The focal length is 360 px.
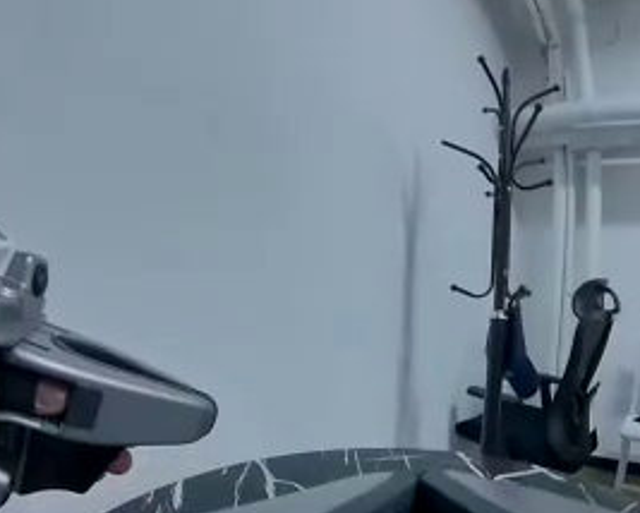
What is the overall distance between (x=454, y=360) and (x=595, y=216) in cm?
120.4

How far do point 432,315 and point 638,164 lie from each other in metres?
1.709

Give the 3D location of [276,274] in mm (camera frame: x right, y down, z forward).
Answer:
(-97, 39, 827)

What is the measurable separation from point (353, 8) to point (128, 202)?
874 mm

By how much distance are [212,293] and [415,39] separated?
1.193 meters

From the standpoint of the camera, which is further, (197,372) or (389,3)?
(389,3)

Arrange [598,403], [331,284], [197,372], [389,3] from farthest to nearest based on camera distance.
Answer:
[598,403] > [389,3] > [331,284] > [197,372]

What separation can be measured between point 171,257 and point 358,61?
30.80 inches

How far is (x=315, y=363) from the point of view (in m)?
0.891

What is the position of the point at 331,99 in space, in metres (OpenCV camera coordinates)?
(0.020, -0.423, 0.958)

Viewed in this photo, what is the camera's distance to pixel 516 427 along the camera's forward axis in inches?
49.29

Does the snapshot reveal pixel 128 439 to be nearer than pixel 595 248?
Yes

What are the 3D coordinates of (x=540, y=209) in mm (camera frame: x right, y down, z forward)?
(1333, -322, 1940)

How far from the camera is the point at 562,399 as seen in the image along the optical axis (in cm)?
109.4

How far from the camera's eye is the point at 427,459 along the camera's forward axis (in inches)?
22.57

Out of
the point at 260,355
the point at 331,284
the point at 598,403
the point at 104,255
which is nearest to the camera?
the point at 104,255

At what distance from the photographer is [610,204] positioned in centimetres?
171.0

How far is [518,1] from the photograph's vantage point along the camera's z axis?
79.18 inches

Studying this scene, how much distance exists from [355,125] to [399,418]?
94.9 cm

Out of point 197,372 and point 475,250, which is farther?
point 475,250

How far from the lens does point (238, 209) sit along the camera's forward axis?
0.766 metres

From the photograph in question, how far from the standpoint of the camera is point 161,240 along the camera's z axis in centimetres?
65.3

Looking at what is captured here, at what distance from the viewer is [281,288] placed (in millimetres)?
832
